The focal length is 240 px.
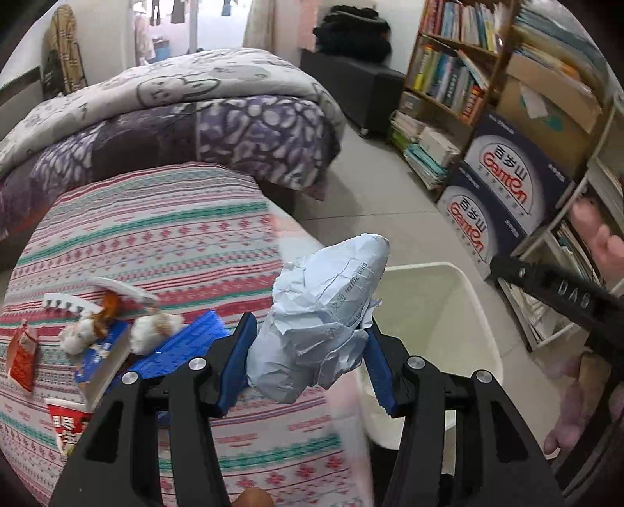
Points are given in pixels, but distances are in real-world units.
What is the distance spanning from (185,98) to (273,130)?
23.6 cm

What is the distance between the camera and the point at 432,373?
0.065m

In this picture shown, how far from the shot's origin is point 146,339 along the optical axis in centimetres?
17.5

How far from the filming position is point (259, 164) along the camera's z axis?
475 mm

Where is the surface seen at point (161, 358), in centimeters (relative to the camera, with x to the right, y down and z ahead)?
(-13.4, 9.2, 17.8)

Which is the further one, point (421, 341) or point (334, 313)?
point (421, 341)

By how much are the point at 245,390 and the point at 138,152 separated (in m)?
0.493

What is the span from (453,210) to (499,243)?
0.242m

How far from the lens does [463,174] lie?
0.703 meters

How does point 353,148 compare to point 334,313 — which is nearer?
point 334,313

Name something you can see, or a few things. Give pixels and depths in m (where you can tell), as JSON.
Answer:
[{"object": "red packet", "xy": [23, 355]}, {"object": "blue-and-white carton", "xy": [105, 358]}, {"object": "white trash bin", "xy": [468, 307], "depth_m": 0.312}]

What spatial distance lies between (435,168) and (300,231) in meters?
0.764

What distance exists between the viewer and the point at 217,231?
0.314 m

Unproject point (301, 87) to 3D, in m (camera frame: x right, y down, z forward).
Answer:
(-0.014, -0.409, 0.468)

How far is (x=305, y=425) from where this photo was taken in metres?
0.191

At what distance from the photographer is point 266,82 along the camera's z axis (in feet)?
1.445

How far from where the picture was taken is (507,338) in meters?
0.555

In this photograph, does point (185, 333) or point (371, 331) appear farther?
point (185, 333)
